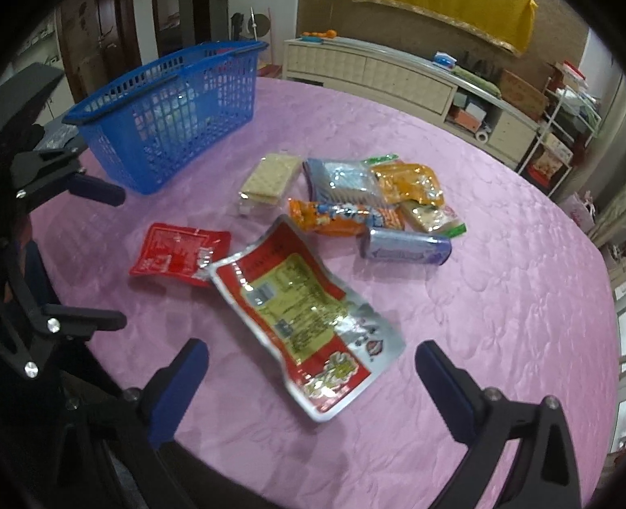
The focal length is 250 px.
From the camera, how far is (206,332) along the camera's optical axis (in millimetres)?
161

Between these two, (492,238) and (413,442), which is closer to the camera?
(413,442)

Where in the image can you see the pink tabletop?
[493, 286]

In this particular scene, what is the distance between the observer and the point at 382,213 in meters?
0.20

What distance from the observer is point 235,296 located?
170 mm

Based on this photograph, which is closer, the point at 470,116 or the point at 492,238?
the point at 492,238

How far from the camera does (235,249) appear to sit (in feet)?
0.66

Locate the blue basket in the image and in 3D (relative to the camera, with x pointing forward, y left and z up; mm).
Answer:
[164, 115], at (185, 144, 139)

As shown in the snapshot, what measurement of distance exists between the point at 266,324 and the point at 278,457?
0.09m

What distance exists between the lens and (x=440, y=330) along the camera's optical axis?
17.4 cm

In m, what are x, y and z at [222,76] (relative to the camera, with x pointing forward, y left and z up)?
(0.218, 0.102, 0.205)

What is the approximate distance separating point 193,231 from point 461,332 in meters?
0.25

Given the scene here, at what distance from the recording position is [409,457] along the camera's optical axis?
0.391 feet

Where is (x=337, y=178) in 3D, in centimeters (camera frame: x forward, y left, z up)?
(22.0, -2.2, 7.0)

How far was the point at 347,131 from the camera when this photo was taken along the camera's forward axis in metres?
0.32

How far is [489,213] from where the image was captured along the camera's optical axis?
0.857 ft

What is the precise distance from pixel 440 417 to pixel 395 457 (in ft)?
0.14

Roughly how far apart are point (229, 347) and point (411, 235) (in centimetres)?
16.2

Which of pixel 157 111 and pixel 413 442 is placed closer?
pixel 413 442
